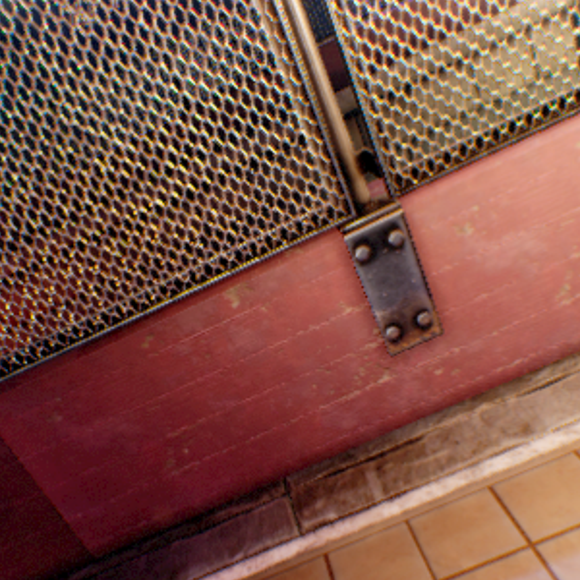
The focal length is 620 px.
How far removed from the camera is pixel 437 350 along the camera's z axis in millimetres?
2714

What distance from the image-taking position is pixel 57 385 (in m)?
2.50

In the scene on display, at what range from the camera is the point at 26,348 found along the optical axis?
2.26 metres

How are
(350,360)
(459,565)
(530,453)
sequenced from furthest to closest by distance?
(350,360)
(530,453)
(459,565)

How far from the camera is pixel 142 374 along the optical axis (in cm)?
254

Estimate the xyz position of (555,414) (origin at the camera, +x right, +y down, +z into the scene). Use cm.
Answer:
(108, 53, 255)

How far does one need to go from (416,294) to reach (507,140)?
0.64 metres

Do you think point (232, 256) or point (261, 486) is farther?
point (261, 486)

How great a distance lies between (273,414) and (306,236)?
876mm

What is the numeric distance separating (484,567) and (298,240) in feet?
4.24

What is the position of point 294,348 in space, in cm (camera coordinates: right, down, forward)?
(2, 26, 261)

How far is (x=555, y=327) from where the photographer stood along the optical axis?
2.76 meters

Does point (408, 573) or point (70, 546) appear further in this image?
point (70, 546)

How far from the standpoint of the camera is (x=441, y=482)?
246 centimetres

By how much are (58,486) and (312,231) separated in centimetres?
160

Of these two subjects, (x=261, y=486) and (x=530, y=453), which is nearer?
(x=530, y=453)

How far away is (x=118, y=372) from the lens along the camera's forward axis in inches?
99.4

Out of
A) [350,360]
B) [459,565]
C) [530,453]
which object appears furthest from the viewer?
[350,360]

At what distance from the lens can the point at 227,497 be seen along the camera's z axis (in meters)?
2.80

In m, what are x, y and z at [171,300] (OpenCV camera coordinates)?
(-0.44, 0.05, 2.24)

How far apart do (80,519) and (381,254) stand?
1805 millimetres

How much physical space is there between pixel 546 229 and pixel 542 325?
428mm

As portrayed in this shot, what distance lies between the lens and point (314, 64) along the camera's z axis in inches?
89.0
